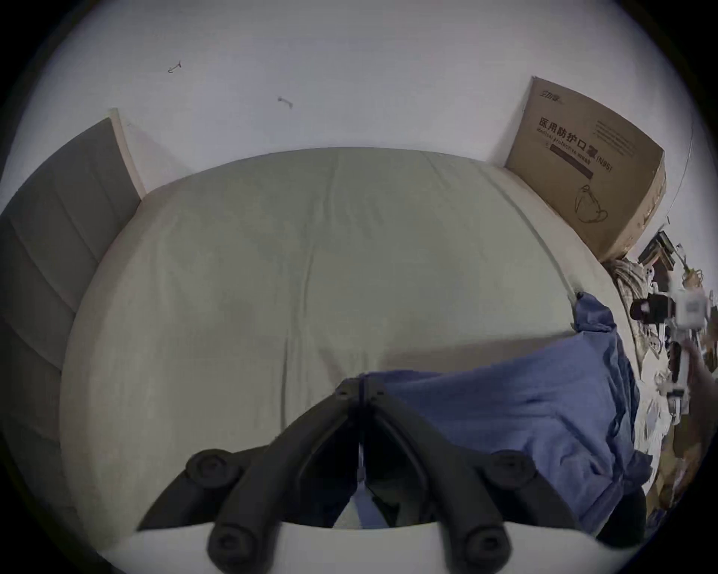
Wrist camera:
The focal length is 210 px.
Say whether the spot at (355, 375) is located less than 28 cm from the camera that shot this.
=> Yep
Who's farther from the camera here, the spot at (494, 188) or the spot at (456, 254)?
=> The spot at (494, 188)
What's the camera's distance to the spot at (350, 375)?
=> 19.6 cm
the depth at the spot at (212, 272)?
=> 25.9 cm
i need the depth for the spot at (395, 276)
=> 27.2 cm
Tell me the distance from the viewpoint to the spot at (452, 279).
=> 27.7 cm
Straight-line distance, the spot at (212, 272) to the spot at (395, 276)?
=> 25.8 cm
